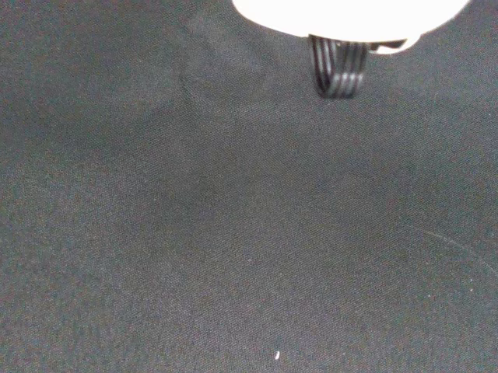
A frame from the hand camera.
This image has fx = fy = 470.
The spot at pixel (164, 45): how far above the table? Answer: ~0.0 centimetres.
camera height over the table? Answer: ~20.3 centimetres.
